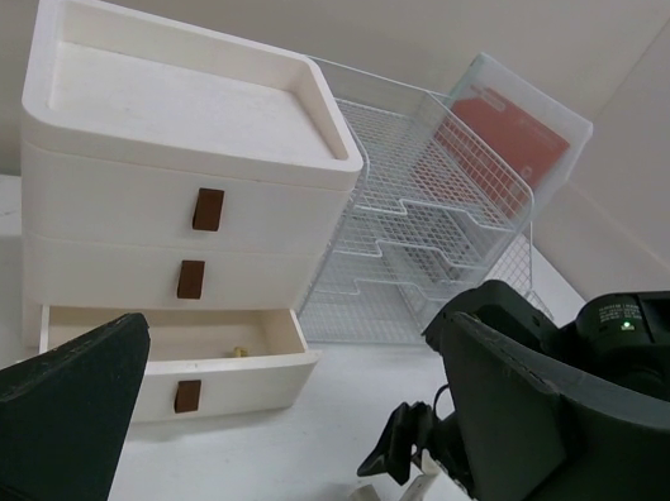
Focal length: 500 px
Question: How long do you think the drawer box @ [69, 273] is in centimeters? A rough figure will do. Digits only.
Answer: 25

